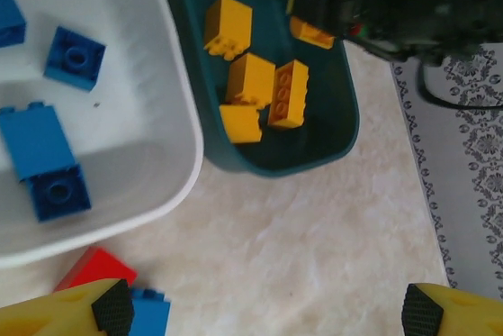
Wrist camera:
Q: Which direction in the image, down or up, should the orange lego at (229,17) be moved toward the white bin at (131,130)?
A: down
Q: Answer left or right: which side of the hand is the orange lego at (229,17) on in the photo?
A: left
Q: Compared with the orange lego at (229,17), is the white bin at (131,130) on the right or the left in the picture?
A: left
